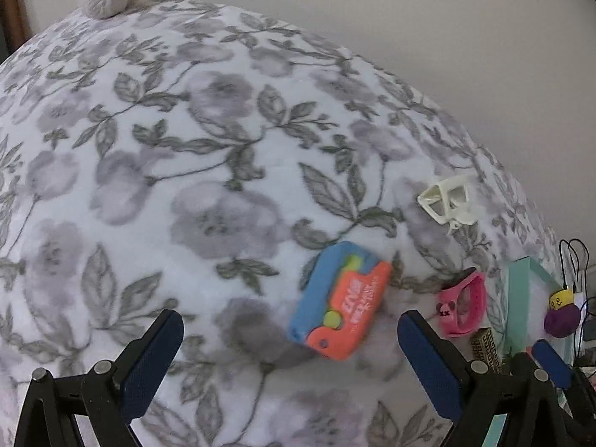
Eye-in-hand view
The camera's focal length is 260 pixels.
To grasp the orange-and-blue box @ (341, 301), the gripper must open about 0.045 meters.
From the bar @ (486, 349) to the orange-and-blue box @ (341, 301) it is 0.158 meters.
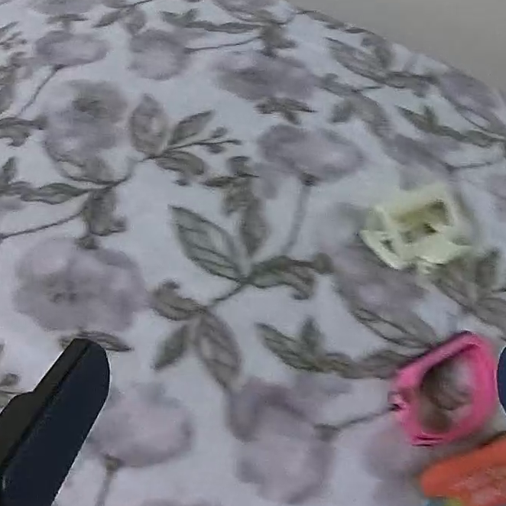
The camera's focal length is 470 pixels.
To grasp the cream clip @ (417, 236), the gripper must open about 0.057 meters.
From the orange-and-blue toy @ (478, 488) to the cream clip @ (417, 236) it is 0.134 meters.
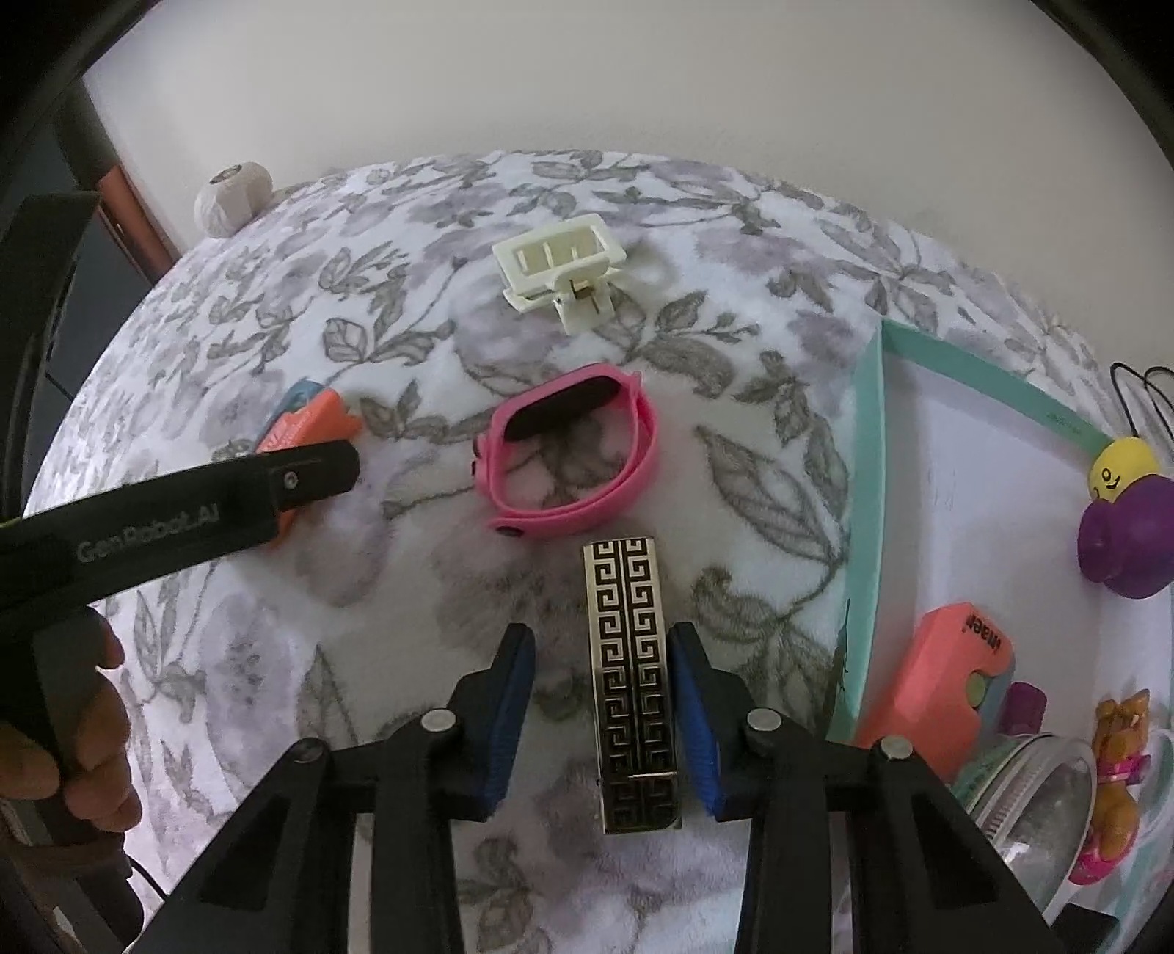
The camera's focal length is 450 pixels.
To grasp the clip @ (632, 682), the gripper must open about 0.018 meters.
